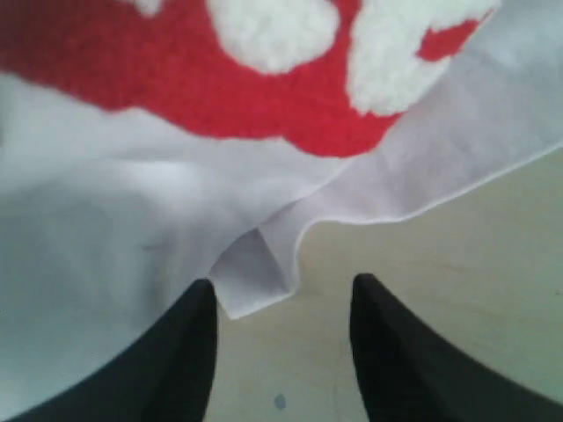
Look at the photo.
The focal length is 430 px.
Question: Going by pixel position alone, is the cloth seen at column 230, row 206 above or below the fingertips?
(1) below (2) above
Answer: (2)

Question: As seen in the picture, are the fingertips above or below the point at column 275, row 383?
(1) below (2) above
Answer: (2)

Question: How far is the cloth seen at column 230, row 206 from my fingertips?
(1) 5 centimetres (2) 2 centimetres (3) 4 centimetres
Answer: (3)

